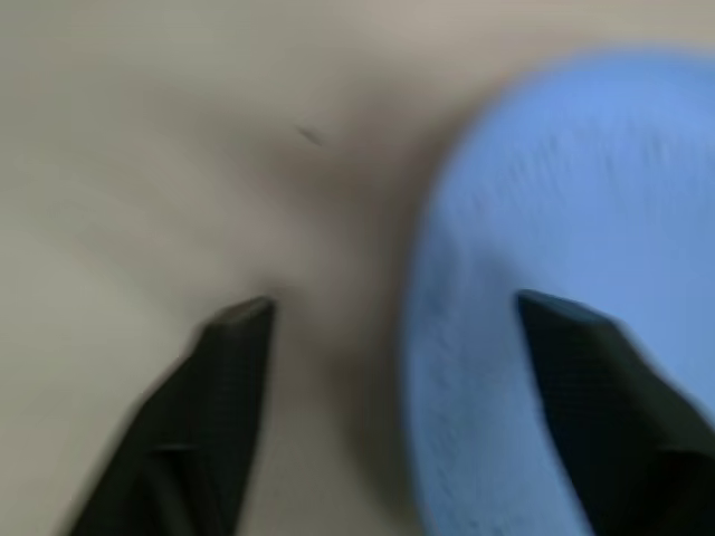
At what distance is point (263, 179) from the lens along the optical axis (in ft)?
0.401

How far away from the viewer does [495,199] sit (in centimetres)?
12.8

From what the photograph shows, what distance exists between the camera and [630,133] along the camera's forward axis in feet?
0.486

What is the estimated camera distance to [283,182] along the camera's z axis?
12.3cm

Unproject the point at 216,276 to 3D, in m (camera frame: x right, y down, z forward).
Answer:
(-0.034, 0.002, 0.112)

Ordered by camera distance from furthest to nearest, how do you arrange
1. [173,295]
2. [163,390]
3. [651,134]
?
1. [651,134]
2. [173,295]
3. [163,390]

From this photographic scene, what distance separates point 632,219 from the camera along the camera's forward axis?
146 mm

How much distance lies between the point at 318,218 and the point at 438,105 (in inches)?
2.19

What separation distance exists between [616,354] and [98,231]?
116 mm

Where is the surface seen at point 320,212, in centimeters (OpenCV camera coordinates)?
(-0.9, -1.5, 12.2)

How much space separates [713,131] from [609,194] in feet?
0.172

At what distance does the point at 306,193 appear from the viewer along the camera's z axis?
12.3 centimetres

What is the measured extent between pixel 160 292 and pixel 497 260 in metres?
0.091

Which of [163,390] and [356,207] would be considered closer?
[163,390]

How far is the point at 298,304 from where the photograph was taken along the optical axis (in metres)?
0.113

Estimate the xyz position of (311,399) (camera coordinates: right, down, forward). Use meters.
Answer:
(-0.010, 0.032, 0.105)

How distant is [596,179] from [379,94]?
0.076 metres

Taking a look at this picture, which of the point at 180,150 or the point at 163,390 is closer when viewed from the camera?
the point at 163,390

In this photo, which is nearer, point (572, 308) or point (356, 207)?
point (572, 308)

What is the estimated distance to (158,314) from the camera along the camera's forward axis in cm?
10.7

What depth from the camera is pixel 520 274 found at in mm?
127

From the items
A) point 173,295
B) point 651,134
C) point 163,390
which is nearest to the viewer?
point 163,390

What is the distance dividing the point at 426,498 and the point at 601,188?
0.365 ft
